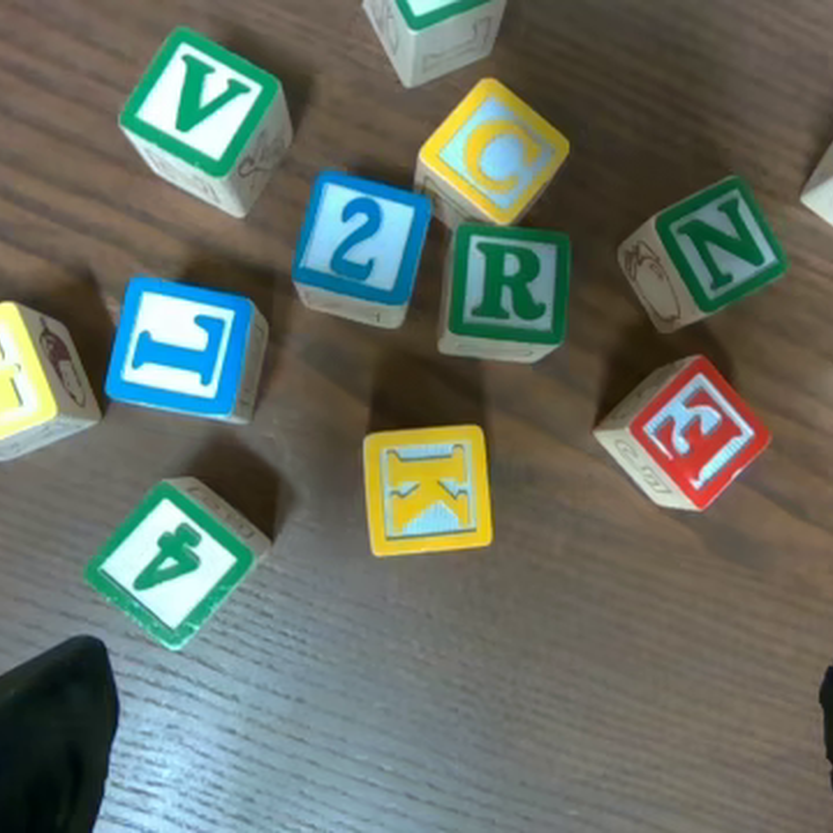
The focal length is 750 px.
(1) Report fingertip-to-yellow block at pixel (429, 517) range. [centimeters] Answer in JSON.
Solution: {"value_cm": 9.0}
